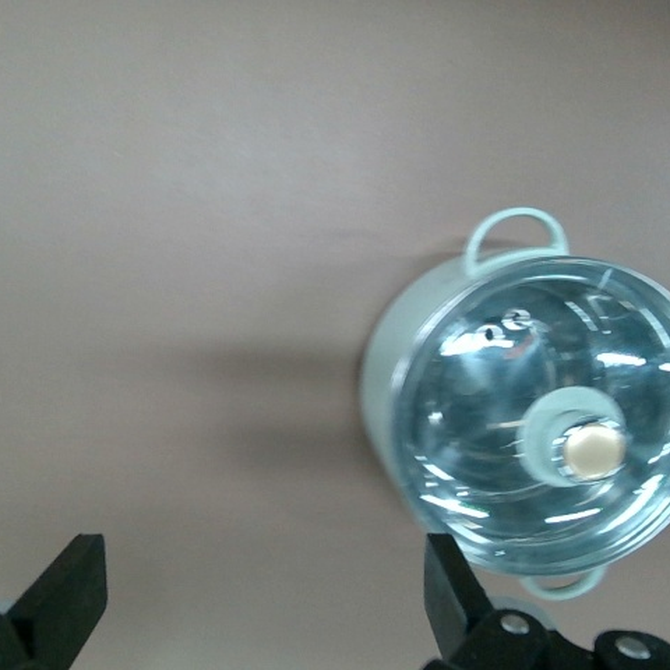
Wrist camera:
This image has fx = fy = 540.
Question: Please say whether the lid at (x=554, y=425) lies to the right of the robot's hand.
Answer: Yes.

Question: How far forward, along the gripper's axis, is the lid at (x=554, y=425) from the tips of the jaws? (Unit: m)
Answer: 0.179

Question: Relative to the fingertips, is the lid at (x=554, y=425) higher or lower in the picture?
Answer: Higher.

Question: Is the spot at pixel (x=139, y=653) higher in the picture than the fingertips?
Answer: No.

